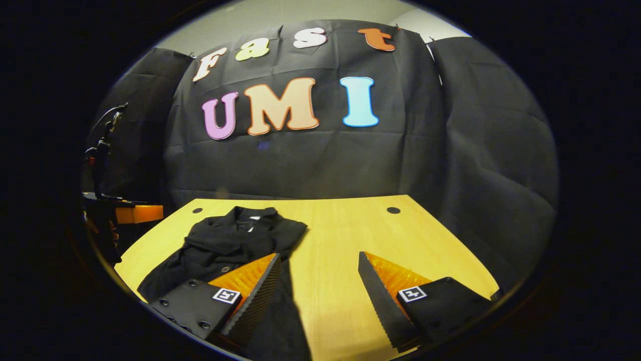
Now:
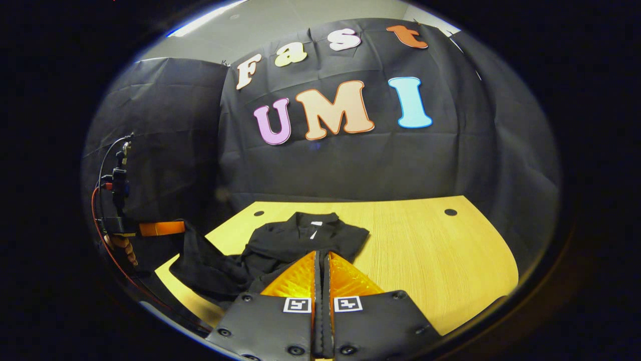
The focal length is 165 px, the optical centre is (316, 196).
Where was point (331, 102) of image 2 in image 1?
[279, 98]
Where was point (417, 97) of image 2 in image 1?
[367, 96]
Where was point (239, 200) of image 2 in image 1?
[179, 197]
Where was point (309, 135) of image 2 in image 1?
[252, 130]
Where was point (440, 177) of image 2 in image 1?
[383, 175]
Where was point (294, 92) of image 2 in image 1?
[245, 86]
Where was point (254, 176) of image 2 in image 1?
[196, 172]
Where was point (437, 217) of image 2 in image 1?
[379, 215]
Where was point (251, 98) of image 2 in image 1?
[203, 90]
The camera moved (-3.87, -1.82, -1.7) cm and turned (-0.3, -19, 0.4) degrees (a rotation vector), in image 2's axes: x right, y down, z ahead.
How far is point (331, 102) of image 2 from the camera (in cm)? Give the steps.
Match in image 1: (279, 98)
Lens distortion: too large to triangulate
Depth by eye ≈ 71.3 cm
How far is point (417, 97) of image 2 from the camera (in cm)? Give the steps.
Match in image 1: (367, 96)
Lens distortion: too large to triangulate
Depth by eye ≈ 53.0 cm
